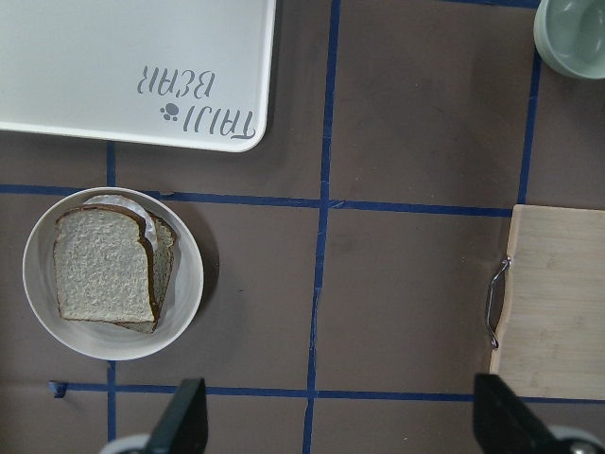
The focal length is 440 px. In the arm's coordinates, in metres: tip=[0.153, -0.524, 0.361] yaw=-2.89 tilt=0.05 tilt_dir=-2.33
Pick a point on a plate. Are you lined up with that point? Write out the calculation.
Plate: pixel (97, 340)
Going straight down, the gripper lands at: (302, 251)
Gap right in the picture ≈ -0.241 m
Gap up in the picture ≈ -0.096 m
Picture right, in the arm's axes = (cos(yaw), sin(yaw)) = (cos(-2.89), sin(-2.89)) = (-0.969, -0.249)
Picture up, in the arm's axes = (-sin(yaw), cos(yaw)) = (0.249, -0.969)
Move = gap right * picture right + gap up * picture up = -0.241 * (-0.969, -0.249) + (-0.096) * (0.249, -0.969) = (0.210, 0.153) m
New position = tip + move = (0.153, -0.524) + (0.210, 0.153) = (0.363, -0.371) m
Distance to move = sqrt(0.210^2 + 0.153^2) = 0.260 m
Lined up (within 0.02 m)? 0.260 >= 0.02, so no
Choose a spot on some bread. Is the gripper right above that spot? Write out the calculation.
Bread: pixel (104, 253)
Going straight down, the gripper lands at: (302, 251)
Gap right in the picture ≈ -0.210 m
Gap up in the picture ≈ 0.012 m
Picture right, in the arm's axes = (cos(yaw), sin(yaw)) = (cos(-2.89), sin(-2.89)) = (-0.969, -0.249)
Picture up, in the arm's axes = (-sin(yaw), cos(yaw)) = (0.249, -0.969)
Move = gap right * picture right + gap up * picture up = -0.210 * (-0.969, -0.249) + 0.012 * (0.249, -0.969) = (0.206, 0.041) m
New position = tip + move = (0.153, -0.524) + (0.206, 0.041) = (0.359, -0.483) m
Distance to move = sqrt(0.206^2 + 0.041^2) = 0.210 m
Lined up (within 0.02 m)? 0.210 >= 0.02, so no
